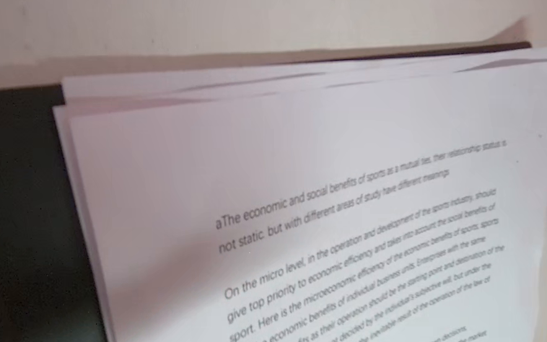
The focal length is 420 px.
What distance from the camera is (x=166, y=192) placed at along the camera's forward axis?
103 millimetres

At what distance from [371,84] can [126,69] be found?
8.4cm

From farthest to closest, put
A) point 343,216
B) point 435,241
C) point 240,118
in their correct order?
point 435,241 > point 343,216 > point 240,118

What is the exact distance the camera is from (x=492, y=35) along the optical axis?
19.6 centimetres

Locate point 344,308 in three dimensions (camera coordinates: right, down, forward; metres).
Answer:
(0.025, 0.047, 0.149)

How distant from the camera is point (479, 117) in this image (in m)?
0.19

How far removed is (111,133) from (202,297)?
4.8cm

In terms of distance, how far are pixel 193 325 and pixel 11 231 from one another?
0.05 m

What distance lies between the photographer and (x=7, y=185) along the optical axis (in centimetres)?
8.2

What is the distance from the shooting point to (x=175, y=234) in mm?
105

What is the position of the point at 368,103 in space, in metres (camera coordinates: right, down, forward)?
(0.031, -0.020, 0.148)

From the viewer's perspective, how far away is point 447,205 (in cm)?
18.3

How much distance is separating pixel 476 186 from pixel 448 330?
2.45 inches

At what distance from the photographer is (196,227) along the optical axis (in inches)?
4.30

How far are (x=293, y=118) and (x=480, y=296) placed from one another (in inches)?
5.51

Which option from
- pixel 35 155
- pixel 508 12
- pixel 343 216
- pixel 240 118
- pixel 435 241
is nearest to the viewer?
pixel 35 155

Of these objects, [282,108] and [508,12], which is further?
[508,12]

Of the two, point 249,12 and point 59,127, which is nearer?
point 59,127

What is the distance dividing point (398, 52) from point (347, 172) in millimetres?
45

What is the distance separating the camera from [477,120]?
19.0 centimetres

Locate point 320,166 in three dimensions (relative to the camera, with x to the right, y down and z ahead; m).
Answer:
(0.014, 0.000, 0.136)

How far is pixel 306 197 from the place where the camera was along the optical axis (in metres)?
0.13

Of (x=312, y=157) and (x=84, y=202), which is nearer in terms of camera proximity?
(x=84, y=202)
